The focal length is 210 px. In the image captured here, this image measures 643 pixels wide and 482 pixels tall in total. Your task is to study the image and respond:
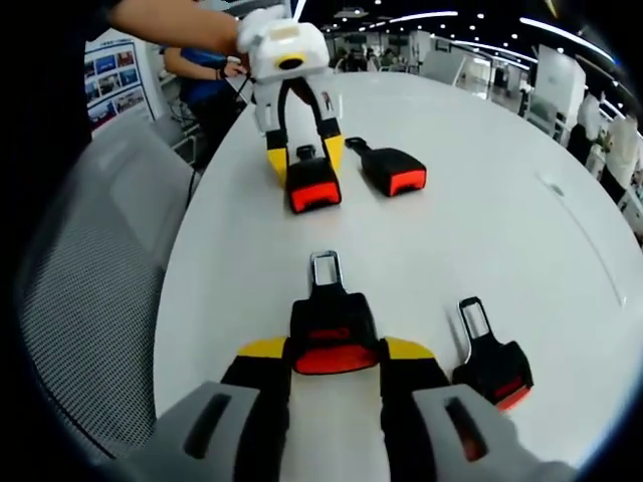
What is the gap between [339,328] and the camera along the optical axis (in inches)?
4.37

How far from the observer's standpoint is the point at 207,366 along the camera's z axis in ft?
0.404

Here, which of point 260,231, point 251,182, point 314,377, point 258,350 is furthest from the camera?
point 251,182

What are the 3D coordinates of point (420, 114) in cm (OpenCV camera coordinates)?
(21.7, -31.1, 40.0)

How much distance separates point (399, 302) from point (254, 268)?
12.2 cm

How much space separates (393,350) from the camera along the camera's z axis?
0.290ft

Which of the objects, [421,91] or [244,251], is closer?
[244,251]

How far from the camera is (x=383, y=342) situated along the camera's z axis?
4.04 inches

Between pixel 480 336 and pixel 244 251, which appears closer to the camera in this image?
pixel 480 336

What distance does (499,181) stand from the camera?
0.222m

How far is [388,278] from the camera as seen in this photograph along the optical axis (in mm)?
157

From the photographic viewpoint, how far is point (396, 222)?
0.627 feet

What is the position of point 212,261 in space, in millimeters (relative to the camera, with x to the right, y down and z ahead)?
(-115, 16, 187)

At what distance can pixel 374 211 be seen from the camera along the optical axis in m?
0.203

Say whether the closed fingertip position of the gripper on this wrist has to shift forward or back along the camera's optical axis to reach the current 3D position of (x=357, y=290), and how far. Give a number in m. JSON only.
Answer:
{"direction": "forward", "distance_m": 0.028}

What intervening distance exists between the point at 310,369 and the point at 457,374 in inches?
3.53

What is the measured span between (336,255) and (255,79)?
0.660 ft

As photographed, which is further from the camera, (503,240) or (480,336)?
(503,240)

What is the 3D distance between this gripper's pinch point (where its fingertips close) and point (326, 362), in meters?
0.024

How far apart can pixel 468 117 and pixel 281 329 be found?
64.9 centimetres

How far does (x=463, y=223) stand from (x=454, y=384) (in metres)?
0.151

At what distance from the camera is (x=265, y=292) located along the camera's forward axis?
0.527 ft

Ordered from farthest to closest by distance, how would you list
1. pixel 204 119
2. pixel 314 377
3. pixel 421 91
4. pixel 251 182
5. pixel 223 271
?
pixel 204 119 → pixel 421 91 → pixel 251 182 → pixel 223 271 → pixel 314 377

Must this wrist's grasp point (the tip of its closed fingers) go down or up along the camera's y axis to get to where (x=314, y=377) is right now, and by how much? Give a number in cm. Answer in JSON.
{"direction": "down", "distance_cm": 2.3}

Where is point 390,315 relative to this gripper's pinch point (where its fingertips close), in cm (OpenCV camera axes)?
(3.9, -1.3, 1.3)

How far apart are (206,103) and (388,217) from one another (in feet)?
3.751

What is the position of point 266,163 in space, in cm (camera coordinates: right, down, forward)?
(-9.5, -12.6, 29.7)
